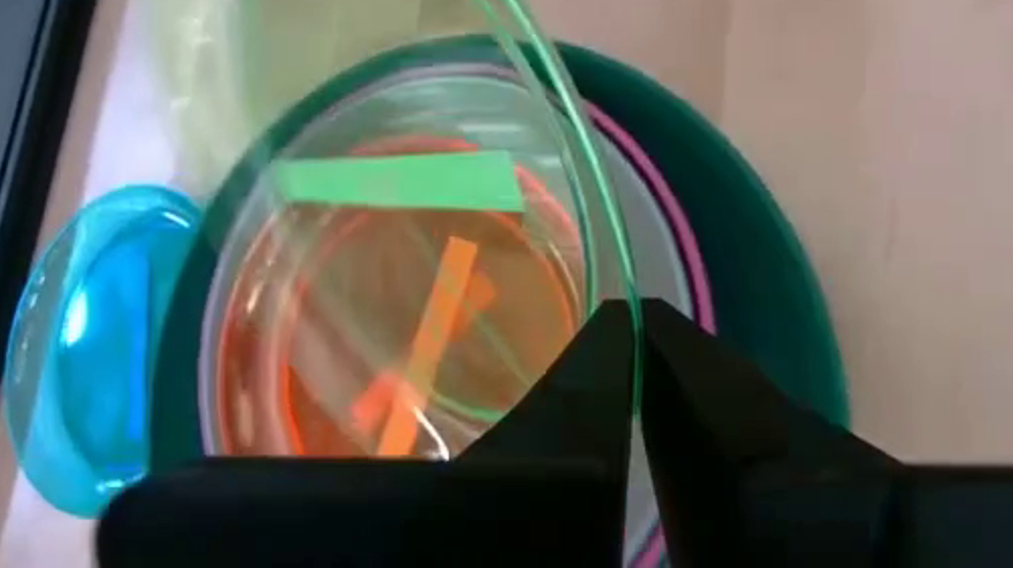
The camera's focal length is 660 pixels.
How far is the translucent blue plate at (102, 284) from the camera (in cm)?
32.2
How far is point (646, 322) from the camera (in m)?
0.094
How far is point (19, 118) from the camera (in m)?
0.381
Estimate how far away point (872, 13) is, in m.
0.234
